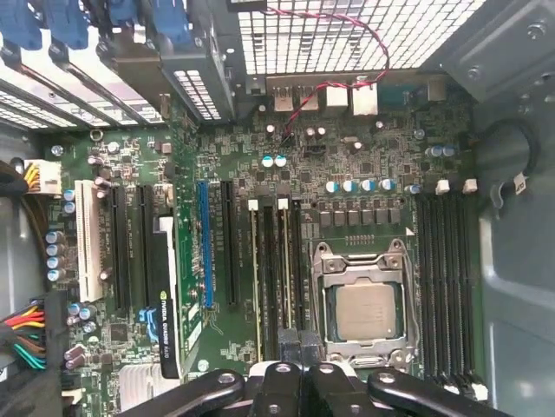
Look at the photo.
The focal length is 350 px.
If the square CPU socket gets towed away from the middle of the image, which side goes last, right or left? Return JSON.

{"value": "left"}

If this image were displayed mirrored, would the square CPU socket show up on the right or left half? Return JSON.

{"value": "left"}

